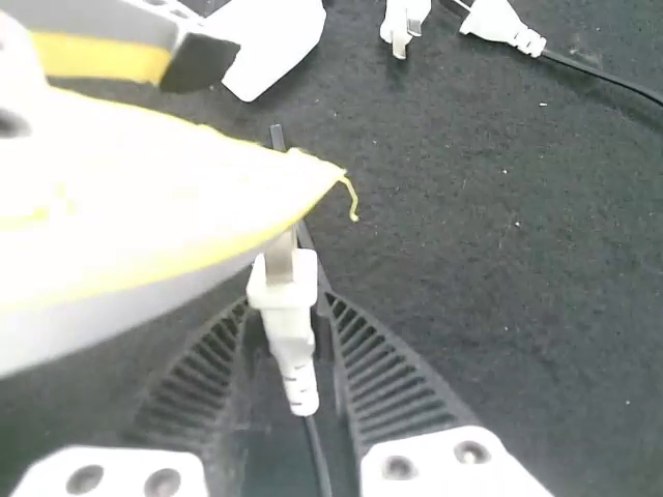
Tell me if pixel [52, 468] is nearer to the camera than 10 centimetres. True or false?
true
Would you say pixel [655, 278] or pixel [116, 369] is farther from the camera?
pixel [655, 278]
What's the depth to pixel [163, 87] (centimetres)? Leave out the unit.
9.6
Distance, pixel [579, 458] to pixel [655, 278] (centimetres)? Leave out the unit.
8.7
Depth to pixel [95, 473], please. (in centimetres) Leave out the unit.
7.2
